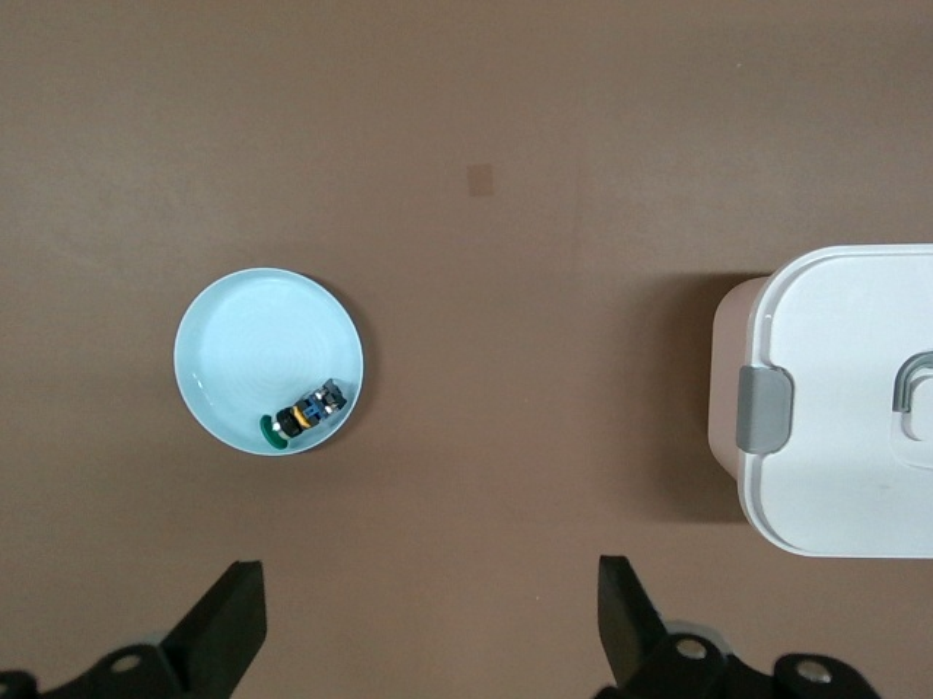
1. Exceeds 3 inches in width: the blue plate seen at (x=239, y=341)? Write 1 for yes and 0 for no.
1
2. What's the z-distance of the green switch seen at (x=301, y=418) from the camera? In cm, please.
Estimated at 54 centimeters.
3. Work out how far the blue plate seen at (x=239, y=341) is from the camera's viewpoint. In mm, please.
That's 563 millimeters.
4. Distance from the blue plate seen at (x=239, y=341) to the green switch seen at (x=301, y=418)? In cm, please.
11 centimeters or so.
